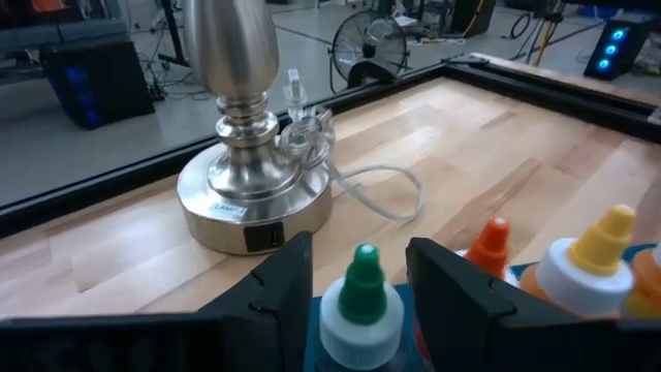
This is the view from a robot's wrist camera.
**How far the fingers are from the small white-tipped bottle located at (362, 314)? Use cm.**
2.4 centimetres

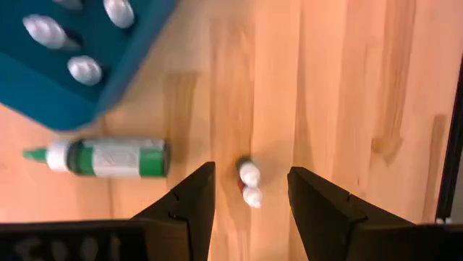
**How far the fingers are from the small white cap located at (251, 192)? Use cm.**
10.5 centimetres

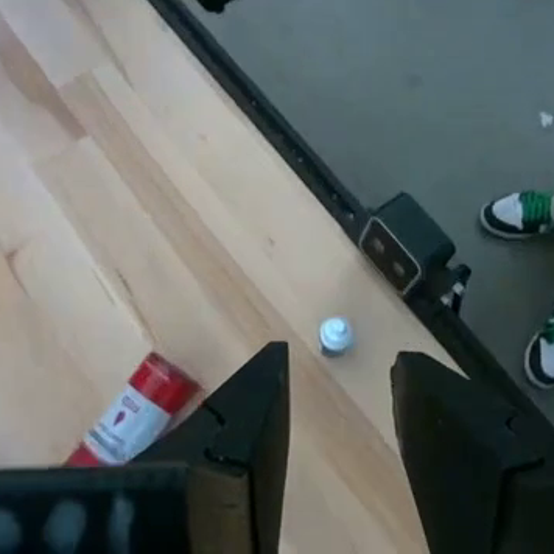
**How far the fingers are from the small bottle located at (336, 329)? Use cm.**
17.3 centimetres

